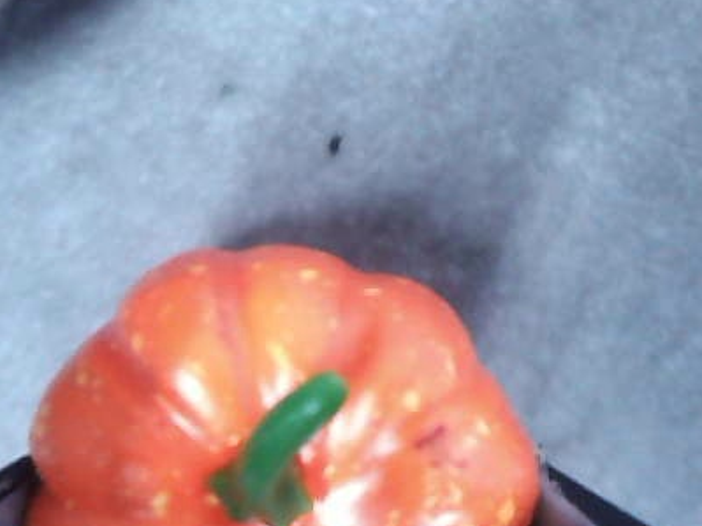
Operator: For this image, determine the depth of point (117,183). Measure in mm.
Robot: 161 mm
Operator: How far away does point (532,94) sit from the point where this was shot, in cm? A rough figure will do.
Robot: 16 cm
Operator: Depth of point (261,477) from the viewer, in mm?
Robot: 92 mm
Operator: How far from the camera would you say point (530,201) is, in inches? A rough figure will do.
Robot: 6 in
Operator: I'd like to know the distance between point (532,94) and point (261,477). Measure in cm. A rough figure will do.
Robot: 10 cm
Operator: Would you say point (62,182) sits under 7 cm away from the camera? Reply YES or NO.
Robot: NO
